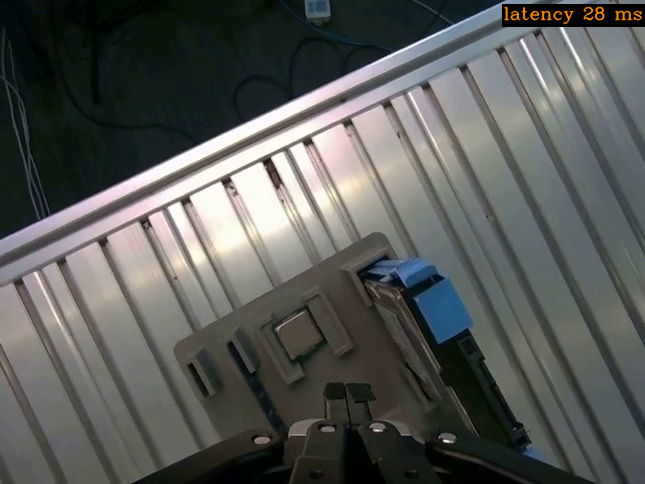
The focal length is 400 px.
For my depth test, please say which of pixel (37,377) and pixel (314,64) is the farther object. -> Pixel (314,64)
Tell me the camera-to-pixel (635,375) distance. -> 35.9cm
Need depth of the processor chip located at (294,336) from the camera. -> 33.3cm
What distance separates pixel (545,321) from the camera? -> 36.0cm
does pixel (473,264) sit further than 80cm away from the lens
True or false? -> False
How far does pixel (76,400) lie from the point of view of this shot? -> 34.2cm
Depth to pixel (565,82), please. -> 37.1cm
